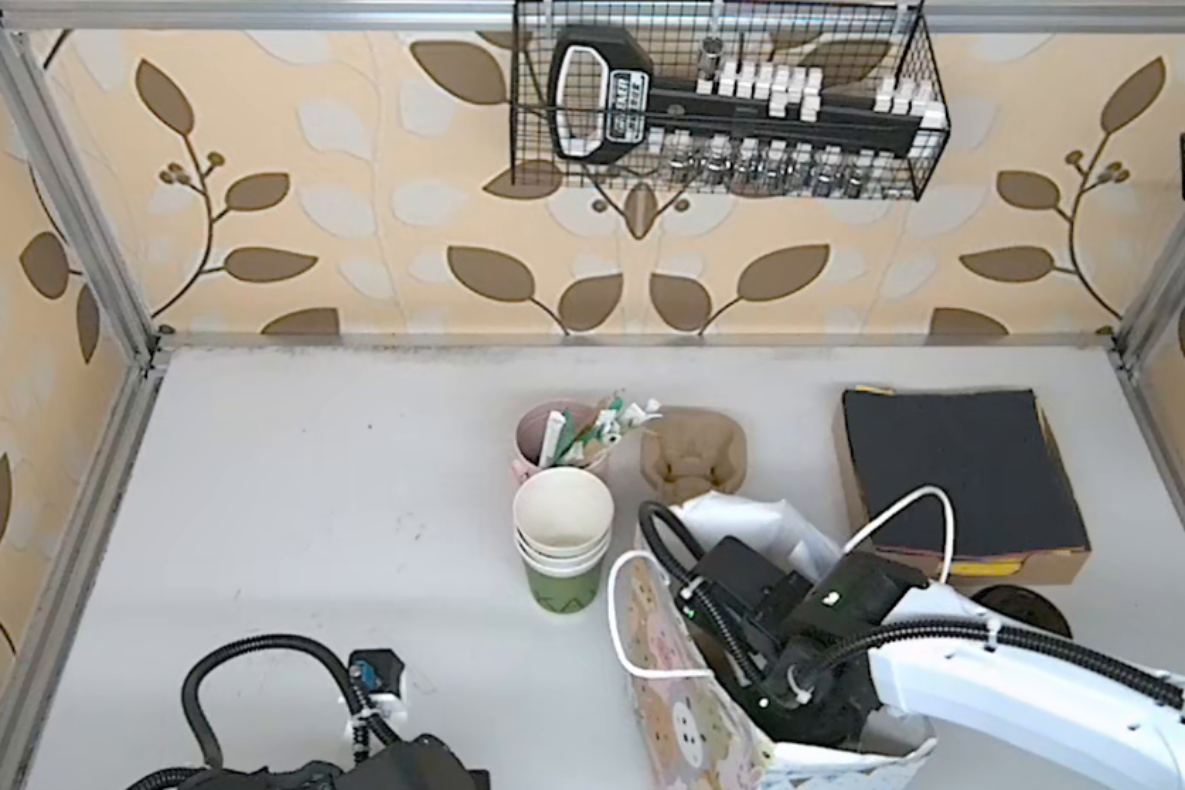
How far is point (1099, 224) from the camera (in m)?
1.135
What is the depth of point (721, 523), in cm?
79.2
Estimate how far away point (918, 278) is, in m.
1.196
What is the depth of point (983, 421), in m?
1.087
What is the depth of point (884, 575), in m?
0.609
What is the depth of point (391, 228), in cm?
113.6
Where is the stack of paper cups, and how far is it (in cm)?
(561, 523), 96.7 cm
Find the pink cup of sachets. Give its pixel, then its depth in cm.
(548, 432), 90.0 cm
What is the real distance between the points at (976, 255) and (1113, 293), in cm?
18.2
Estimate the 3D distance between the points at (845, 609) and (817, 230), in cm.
64.8
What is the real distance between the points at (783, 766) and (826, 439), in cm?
55.0
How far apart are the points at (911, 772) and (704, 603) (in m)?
0.176
